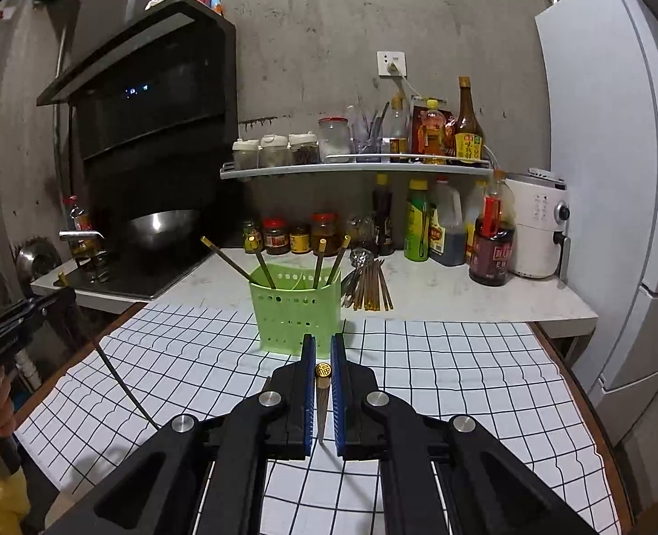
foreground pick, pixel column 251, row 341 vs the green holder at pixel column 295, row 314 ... green holder at pixel column 295, row 314
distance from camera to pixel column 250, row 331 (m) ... 0.530
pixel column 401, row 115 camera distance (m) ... 0.708
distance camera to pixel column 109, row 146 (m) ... 0.865
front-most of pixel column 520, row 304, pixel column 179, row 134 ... pixel column 520, row 304
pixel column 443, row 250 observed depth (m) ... 0.791
